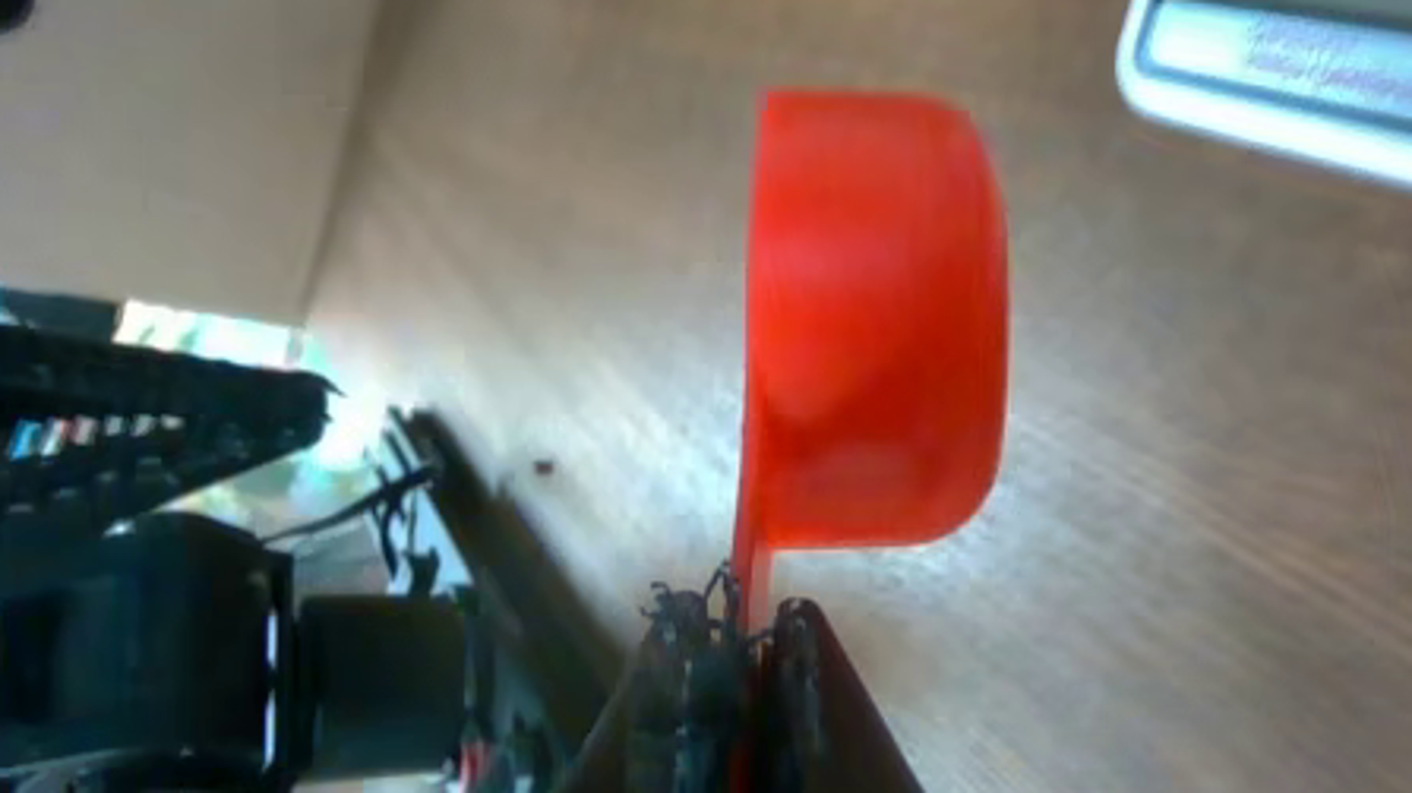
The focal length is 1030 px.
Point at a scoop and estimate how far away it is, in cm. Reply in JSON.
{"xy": [876, 241], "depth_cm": 10.0}
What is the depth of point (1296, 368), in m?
0.181
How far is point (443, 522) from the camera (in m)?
0.429
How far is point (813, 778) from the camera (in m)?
0.060
